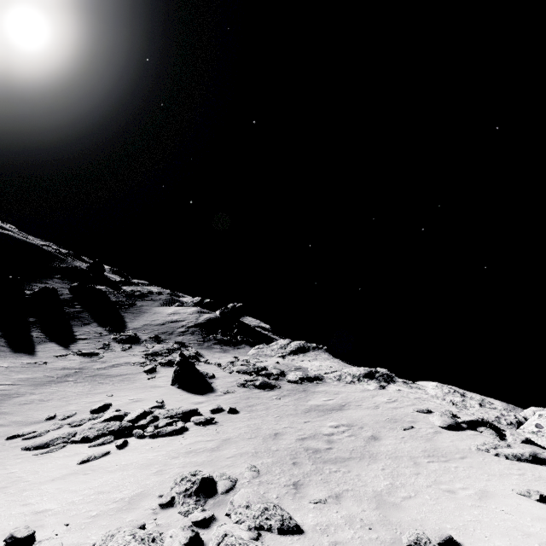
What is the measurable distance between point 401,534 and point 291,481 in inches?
120

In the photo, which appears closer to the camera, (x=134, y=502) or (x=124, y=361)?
(x=134, y=502)

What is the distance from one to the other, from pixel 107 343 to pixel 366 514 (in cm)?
3082

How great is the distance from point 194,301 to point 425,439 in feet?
141

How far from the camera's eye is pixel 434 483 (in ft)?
27.5

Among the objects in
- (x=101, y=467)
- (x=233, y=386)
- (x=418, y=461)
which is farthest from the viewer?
(x=233, y=386)

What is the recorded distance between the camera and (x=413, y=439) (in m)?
11.8

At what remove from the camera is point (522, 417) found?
1585 cm

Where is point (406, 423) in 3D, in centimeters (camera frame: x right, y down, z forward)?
(676, 762, 1382)

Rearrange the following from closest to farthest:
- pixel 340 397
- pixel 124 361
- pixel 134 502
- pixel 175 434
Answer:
pixel 134 502
pixel 175 434
pixel 340 397
pixel 124 361

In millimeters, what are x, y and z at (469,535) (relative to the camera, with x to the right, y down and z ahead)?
(4373, 5833, 6070)

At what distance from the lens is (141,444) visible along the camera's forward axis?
11031mm

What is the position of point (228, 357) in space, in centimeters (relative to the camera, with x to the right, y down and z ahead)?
(-496, 941, 3025)

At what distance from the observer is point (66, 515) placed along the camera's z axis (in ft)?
21.9

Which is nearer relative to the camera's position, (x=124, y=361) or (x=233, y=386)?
(x=233, y=386)

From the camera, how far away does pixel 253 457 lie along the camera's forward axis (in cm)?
944

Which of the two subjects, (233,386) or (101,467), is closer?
(101,467)

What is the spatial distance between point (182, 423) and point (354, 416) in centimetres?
881

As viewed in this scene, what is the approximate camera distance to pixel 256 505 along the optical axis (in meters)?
6.48

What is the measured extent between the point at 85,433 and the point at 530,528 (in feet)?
50.3

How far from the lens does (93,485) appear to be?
26.3 ft

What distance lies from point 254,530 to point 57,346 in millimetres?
30550

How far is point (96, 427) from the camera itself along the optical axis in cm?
1237
